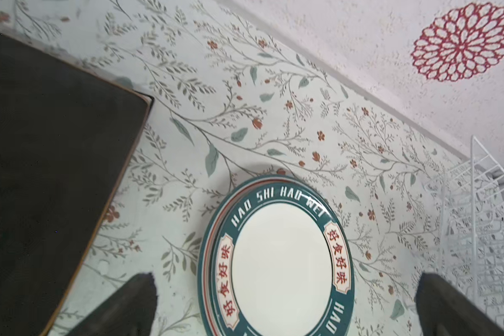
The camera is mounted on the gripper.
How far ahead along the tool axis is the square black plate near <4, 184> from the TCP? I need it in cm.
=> 11.2 cm.
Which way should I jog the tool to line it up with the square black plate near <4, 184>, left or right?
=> Left.
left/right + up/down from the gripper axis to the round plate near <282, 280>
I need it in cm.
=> Left by 0.2 cm, down by 20.9 cm.
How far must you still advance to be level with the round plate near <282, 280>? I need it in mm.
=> 160 mm.
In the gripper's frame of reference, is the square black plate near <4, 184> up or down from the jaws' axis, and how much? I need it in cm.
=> Down by 4.2 cm.
